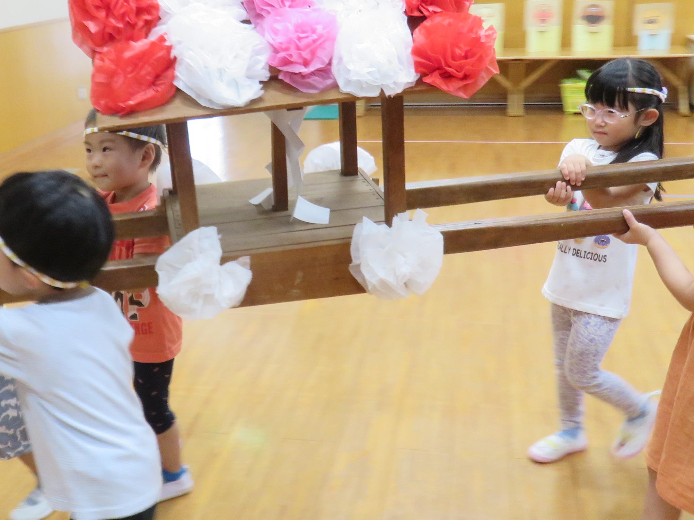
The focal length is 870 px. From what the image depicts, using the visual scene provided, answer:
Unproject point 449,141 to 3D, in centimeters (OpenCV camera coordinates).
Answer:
(73, -87, 640)

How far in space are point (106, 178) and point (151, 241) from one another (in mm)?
191

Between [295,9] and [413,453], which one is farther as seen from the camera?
[413,453]

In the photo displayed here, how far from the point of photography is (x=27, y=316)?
4.35 feet

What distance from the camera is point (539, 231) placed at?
171 cm

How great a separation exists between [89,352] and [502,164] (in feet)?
14.9

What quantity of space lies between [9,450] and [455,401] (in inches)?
53.5

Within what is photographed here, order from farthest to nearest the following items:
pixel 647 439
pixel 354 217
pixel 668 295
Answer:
pixel 668 295 → pixel 647 439 → pixel 354 217

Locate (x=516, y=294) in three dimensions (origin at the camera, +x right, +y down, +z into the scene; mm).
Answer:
(674, 135, 3611)

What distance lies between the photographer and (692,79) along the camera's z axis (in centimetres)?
721

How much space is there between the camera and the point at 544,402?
2741 millimetres

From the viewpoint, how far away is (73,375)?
1357 mm

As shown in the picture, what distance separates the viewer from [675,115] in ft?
23.5

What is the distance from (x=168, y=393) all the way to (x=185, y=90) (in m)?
1.32

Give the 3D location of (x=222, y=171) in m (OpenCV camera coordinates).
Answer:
(-0.81, -0.58, 5.58)

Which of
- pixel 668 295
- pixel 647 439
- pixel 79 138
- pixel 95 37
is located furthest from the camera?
pixel 79 138

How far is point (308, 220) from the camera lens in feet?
5.58

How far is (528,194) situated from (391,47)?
567mm

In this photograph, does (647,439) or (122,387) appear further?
(647,439)

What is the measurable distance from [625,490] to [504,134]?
4.57 m

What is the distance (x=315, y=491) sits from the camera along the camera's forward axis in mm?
2287

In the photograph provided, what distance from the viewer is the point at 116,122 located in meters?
1.34

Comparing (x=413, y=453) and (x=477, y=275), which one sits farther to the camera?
(x=477, y=275)
